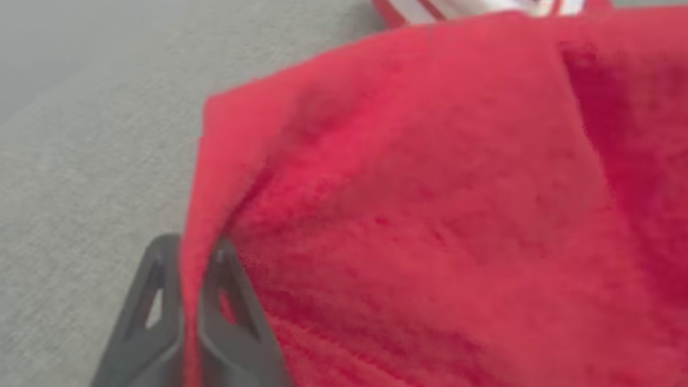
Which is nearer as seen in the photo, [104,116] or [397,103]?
[397,103]

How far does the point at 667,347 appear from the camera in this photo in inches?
5.63

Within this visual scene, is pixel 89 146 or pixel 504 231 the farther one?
pixel 89 146

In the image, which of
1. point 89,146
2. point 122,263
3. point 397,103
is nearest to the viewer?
point 397,103

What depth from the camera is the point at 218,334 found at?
0.263 feet

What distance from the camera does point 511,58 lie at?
127 millimetres

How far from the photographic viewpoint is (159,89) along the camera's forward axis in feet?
0.857

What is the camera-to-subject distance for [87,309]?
171 millimetres

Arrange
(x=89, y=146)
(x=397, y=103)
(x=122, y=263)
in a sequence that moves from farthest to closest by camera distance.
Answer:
1. (x=89, y=146)
2. (x=122, y=263)
3. (x=397, y=103)

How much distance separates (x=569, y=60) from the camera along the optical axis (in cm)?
13.3

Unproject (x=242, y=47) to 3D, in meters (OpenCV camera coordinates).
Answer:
(-0.050, -0.072, 0.286)

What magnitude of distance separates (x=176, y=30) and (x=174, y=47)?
1.9cm

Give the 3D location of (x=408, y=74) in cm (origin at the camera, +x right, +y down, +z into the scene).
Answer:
(1.2, -2.4, 12.3)

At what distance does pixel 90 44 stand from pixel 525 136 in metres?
0.604

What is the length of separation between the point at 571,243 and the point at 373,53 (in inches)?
2.38

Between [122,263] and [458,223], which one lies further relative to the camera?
[122,263]

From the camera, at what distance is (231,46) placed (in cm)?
28.7

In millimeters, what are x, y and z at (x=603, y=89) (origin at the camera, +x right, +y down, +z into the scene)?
(52, -22, 136)

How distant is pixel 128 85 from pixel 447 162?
0.191 metres

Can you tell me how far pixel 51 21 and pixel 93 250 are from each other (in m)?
0.470

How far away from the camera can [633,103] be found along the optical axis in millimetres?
138

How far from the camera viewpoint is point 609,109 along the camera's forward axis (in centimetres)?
13.8

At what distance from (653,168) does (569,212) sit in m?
0.021
